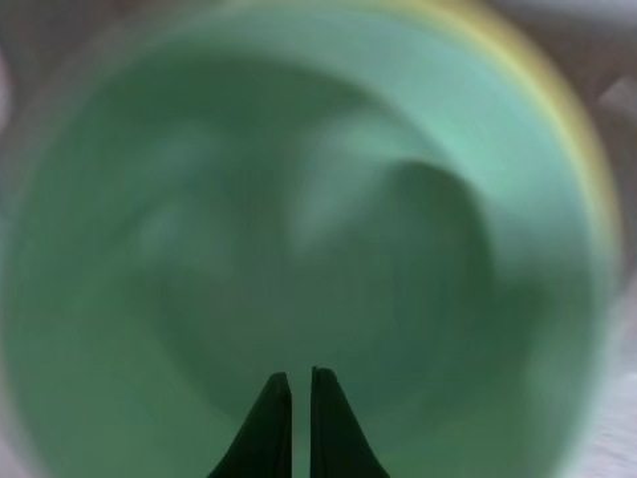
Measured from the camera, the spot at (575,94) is 5 in away.
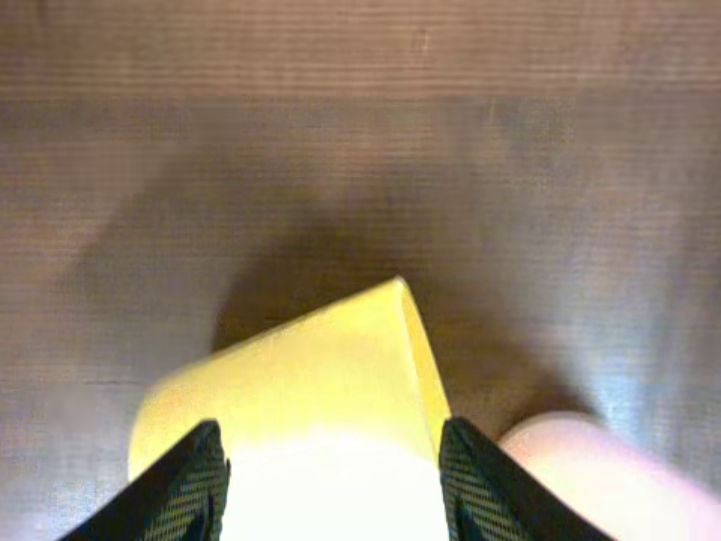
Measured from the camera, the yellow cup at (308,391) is 5 in away.
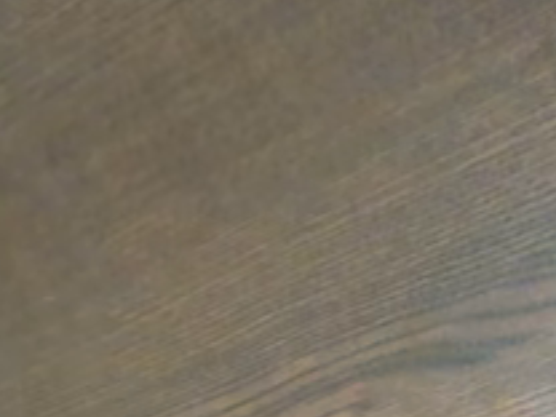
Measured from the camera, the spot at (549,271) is 13 in away.
